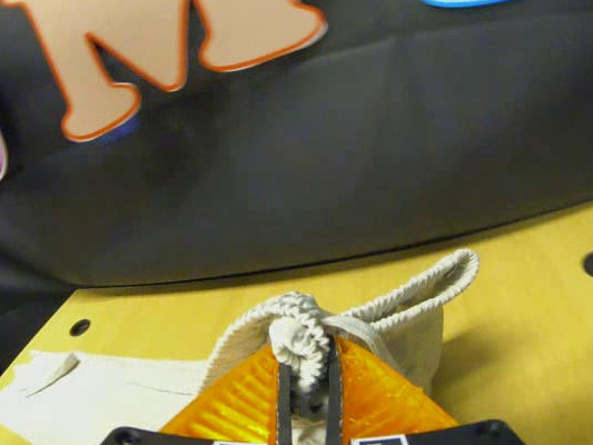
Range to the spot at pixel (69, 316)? 63.6 centimeters
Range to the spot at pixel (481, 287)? 39.9 centimeters
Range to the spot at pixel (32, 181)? 45.0 centimeters
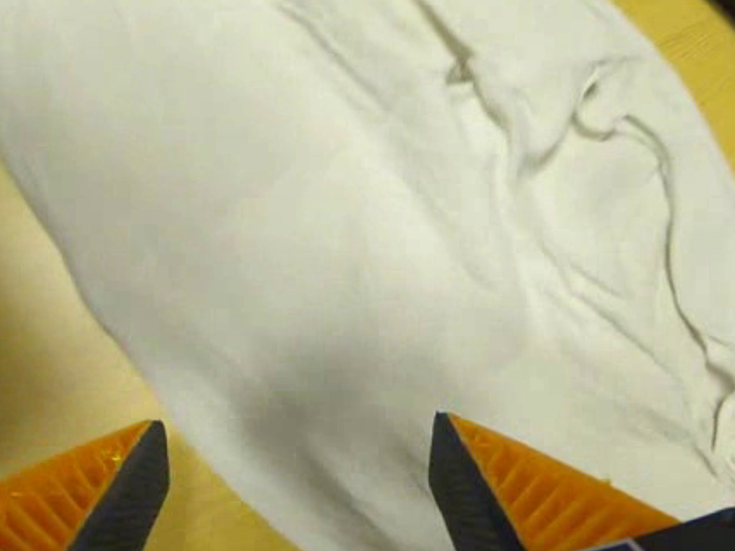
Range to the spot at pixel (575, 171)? 30.1 centimeters
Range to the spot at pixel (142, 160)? 23.5 centimeters
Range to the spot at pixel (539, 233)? 28.2 centimeters
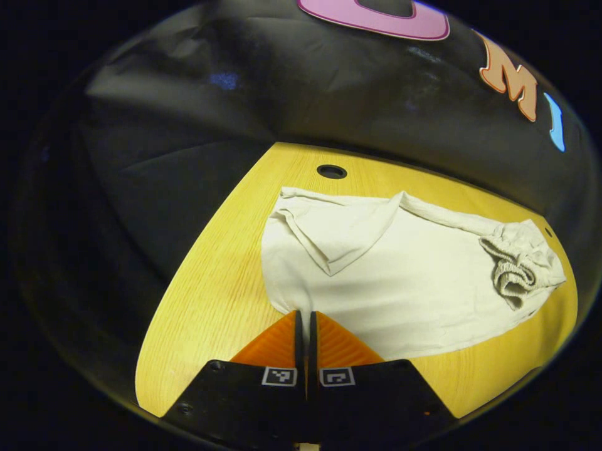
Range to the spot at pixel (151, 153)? 30.6 centimeters
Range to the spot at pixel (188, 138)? 32.3 centimeters
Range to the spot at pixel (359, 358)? 7.5 centimeters
